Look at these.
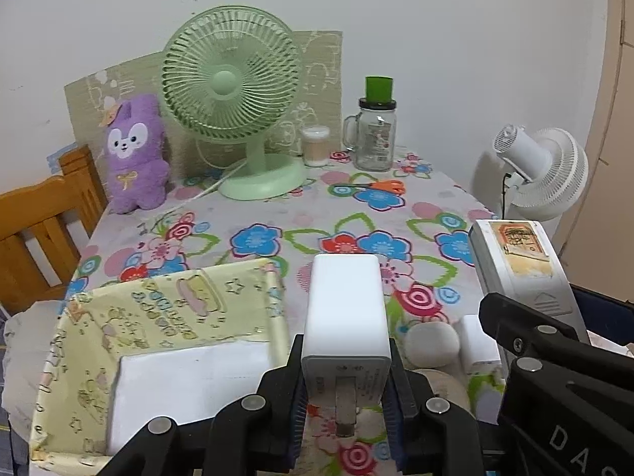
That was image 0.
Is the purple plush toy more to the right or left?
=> Left
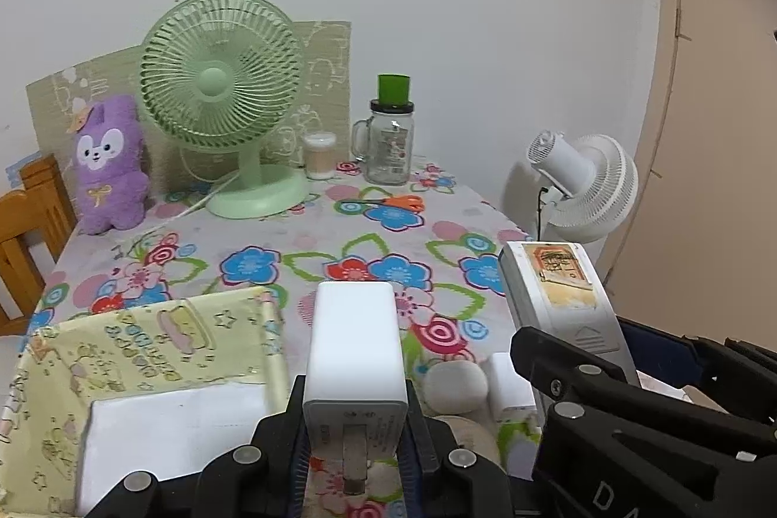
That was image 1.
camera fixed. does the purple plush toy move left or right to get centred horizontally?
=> Right
